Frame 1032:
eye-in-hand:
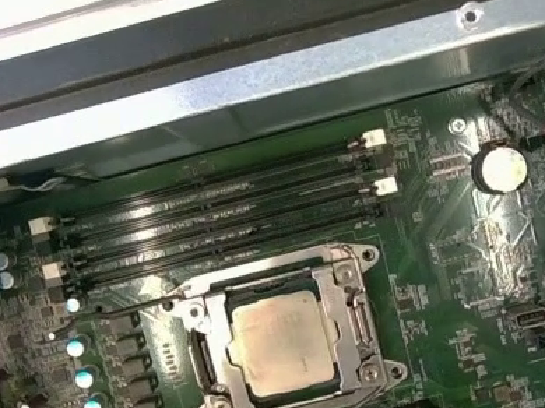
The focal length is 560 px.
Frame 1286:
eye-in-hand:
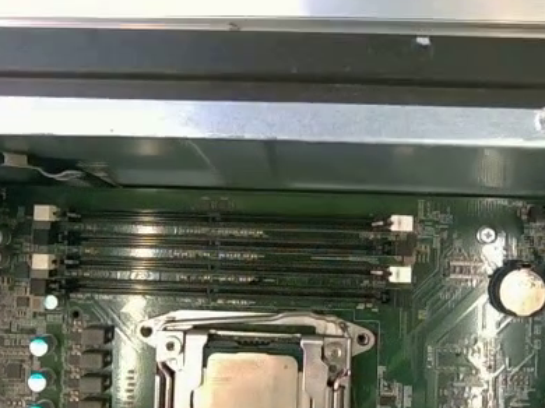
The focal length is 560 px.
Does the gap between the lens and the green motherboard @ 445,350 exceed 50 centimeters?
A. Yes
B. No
B
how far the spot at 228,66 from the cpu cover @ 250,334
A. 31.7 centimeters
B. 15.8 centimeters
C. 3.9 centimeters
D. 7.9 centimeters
B
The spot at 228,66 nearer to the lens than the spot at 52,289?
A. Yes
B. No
A
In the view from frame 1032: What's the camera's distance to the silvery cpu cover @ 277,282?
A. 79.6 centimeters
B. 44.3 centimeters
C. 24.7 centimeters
C
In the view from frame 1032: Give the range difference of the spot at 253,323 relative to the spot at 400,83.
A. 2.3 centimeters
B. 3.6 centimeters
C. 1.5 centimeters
B
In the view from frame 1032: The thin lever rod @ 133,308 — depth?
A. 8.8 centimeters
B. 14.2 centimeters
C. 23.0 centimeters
C
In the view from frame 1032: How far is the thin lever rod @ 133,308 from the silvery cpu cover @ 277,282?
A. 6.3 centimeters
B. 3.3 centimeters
A
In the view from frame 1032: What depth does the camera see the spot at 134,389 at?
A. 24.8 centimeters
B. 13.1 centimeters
A
